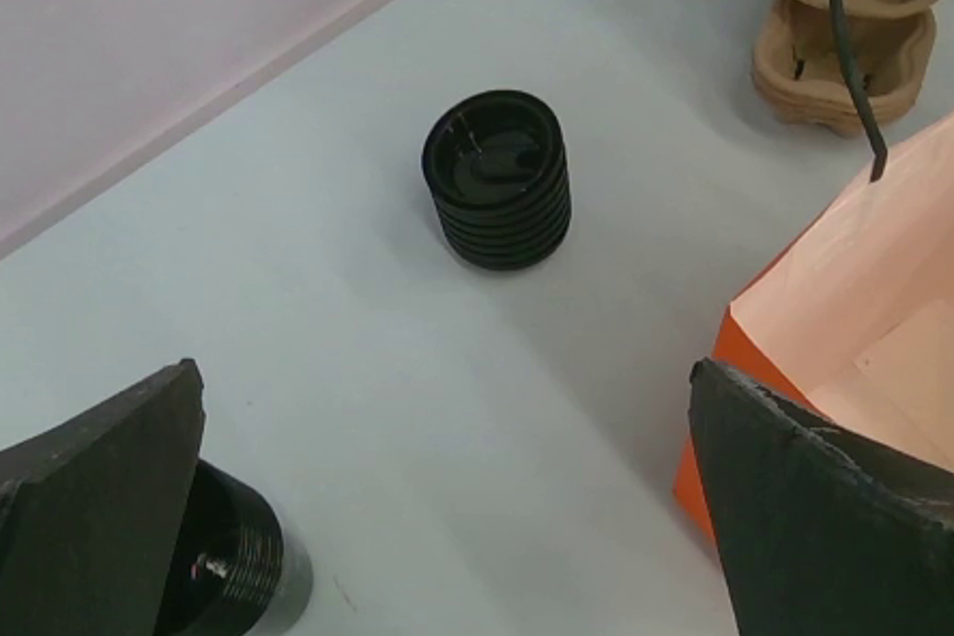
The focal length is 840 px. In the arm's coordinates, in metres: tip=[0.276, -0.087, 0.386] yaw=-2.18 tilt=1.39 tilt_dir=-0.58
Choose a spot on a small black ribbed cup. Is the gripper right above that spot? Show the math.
Small black ribbed cup: pixel (495, 162)
Where the gripper would land: (582, 634)
Error right in the image ≈ -0.028 m
Error up in the image ≈ 0.276 m
Image right, in the arm's axes = (cos(yaw), sin(yaw)) = (cos(-2.18), sin(-2.18)) = (-0.572, -0.820)
Image up, in the arm's axes = (-sin(yaw), cos(yaw)) = (0.820, -0.572)
Move = error right × image right + error up × image up = -0.028 × (-0.572, -0.820) + 0.276 × (0.820, -0.572) = (0.242, -0.135) m
Target = tip + move = (0.276, -0.087) + (0.242, -0.135) = (0.518, -0.222) m
Length of the move = √(0.242² + (-0.135)²) = 0.277 m
Lined up (within 0.02 m)? 0.277 ≥ 0.02, so no
